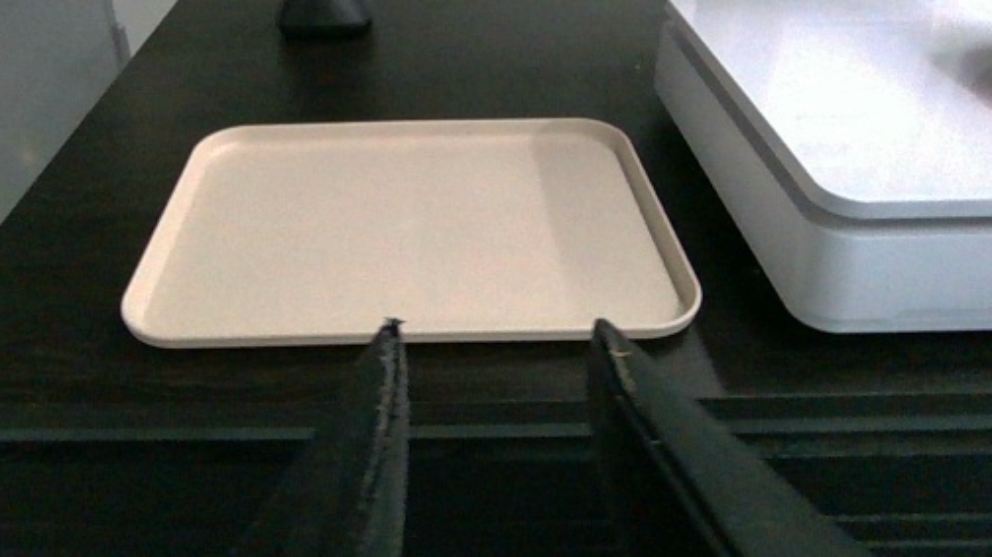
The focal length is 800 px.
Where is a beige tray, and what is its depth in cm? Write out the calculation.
Pixel: (475, 231)
Opposite edges: (152, 237), (668, 226)
Apparent size = √((668 - 152)² + (237 - 226)²) = 516 px
Actual size ≈ 30.4 cm
Distance = focal length × actual size / apparent size = 800 × 30.4 / 516 = 47.1 cm
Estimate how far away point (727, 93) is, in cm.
46.0
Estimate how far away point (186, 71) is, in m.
0.70
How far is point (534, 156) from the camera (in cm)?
55.5
